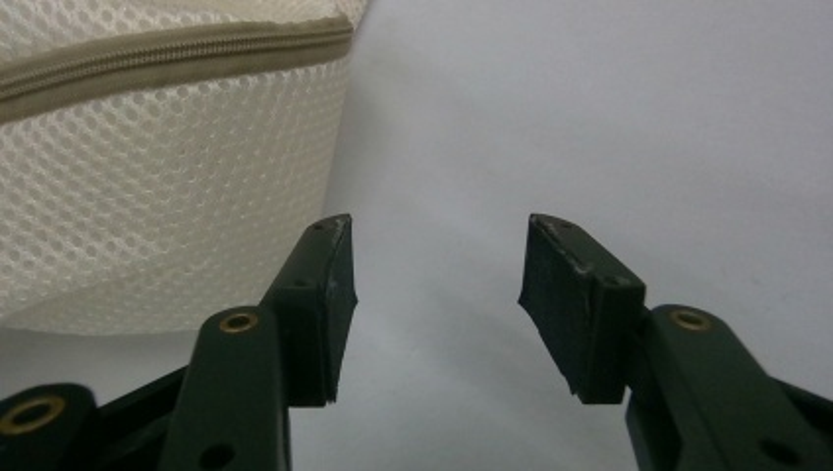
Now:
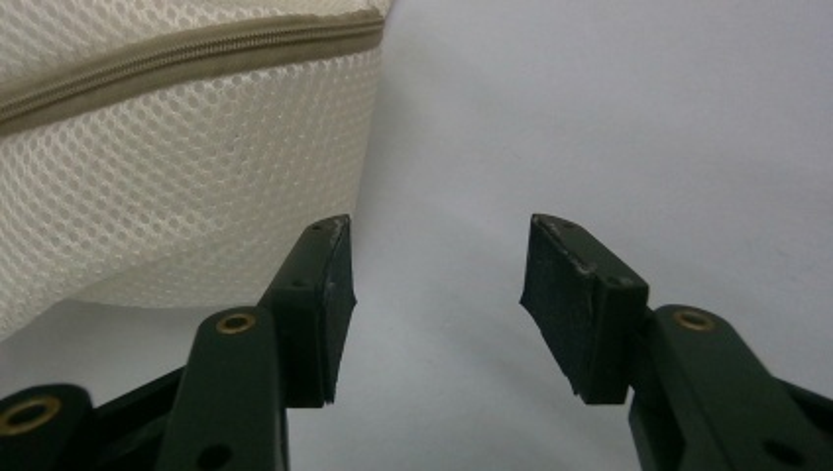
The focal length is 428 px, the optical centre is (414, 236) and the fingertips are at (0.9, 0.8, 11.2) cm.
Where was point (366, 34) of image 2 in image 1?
[331, 43]
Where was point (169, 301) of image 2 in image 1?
[109, 328]
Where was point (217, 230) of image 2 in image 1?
[161, 254]
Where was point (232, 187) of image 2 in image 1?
[178, 207]
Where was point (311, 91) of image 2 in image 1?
[267, 105]
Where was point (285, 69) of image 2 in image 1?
[240, 79]
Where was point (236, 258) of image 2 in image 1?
[184, 282]
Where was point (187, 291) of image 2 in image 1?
[129, 318]
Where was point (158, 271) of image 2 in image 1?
[96, 297]
